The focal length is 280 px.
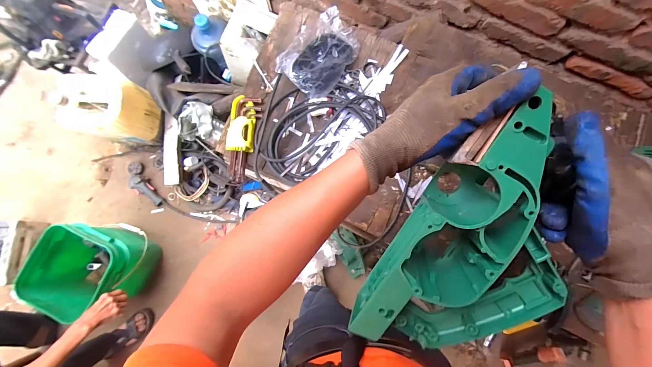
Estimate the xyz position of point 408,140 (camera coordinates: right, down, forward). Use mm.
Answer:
(72, -37, 239)

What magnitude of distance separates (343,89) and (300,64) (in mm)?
101

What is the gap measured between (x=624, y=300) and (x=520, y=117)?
161 millimetres

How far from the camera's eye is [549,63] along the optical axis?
0.772m

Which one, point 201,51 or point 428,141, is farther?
point 201,51

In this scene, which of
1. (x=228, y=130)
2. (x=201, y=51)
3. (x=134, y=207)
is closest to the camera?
(x=228, y=130)

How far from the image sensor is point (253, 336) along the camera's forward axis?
1.346m

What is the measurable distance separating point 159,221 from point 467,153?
58.41 inches

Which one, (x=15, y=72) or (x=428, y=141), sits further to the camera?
(x=15, y=72)

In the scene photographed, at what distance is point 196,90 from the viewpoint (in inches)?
46.08

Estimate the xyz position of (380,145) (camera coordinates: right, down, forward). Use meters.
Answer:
(0.048, -0.034, 0.244)

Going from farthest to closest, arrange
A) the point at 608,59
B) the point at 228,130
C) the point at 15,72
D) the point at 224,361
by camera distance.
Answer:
1. the point at 15,72
2. the point at 608,59
3. the point at 228,130
4. the point at 224,361

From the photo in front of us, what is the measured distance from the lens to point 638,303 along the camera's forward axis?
0.673ft

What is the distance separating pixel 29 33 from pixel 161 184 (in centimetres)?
76.4

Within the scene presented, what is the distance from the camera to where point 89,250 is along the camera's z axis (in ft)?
4.134

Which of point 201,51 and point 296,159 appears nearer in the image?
point 296,159

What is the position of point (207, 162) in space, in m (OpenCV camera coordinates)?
(-0.559, -0.100, 1.299)

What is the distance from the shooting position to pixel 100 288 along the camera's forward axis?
1056 millimetres

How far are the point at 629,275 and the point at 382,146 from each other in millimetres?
207

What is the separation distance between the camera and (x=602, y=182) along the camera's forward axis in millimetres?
205

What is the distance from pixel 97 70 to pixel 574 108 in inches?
73.18

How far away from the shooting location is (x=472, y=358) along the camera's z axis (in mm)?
1233

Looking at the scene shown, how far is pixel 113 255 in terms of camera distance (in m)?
1.039
